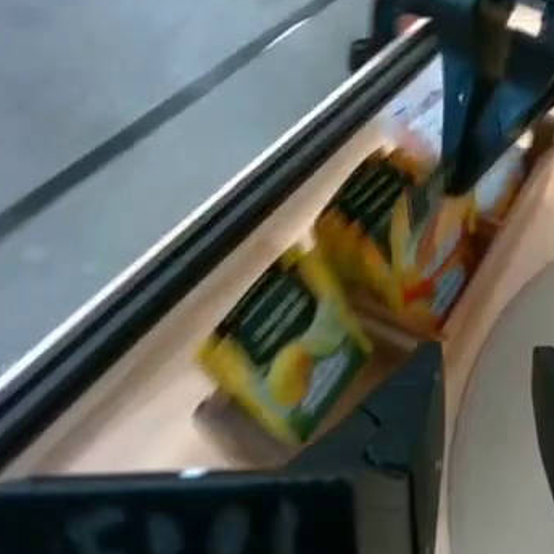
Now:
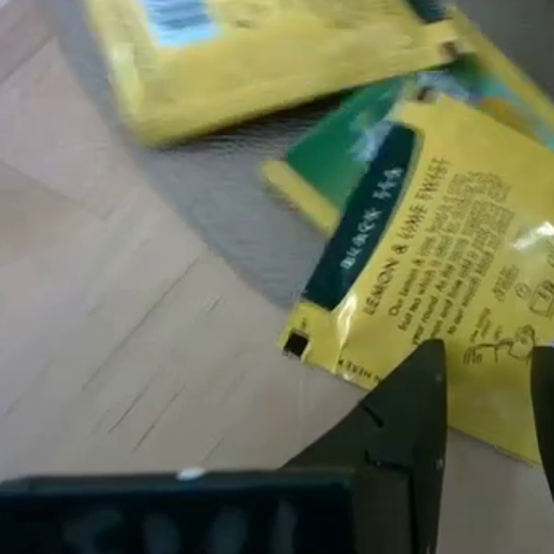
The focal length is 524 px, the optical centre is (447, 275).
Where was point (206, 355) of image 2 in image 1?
out of view
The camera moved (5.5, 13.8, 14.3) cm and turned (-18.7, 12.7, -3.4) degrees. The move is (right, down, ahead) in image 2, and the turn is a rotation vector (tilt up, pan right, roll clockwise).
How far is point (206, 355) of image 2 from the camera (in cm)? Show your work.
Match in image 1: out of view, so can't triangulate
Depth by eye ~ 9.8 cm
